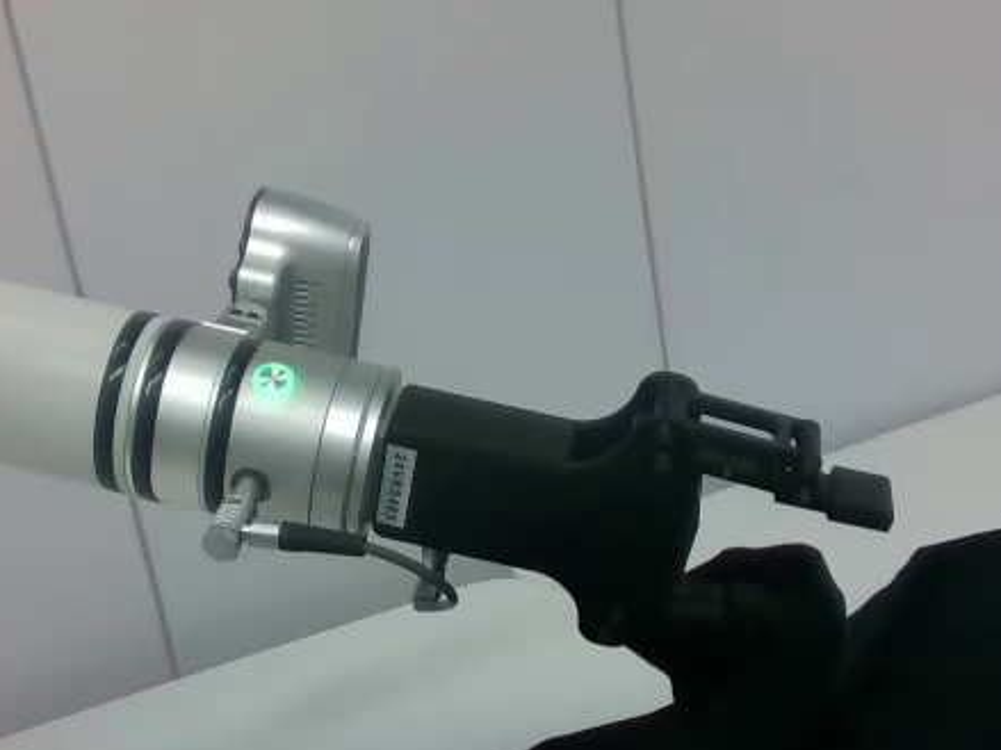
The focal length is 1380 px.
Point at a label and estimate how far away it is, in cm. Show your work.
Position in the image: (400, 466)
Opposite edges: (389, 526), (402, 447)
Apparent size = sqrt((402 - 389)^2 + (526 - 447)^2) = 80 px
Physical size: about 2.7 cm
Distance from the camera = focal length * physical size / apparent size = 1380 * 2.7 / 80 = 46.6 cm
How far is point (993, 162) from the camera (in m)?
1.087
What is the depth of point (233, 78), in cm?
83.8
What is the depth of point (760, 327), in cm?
102.9
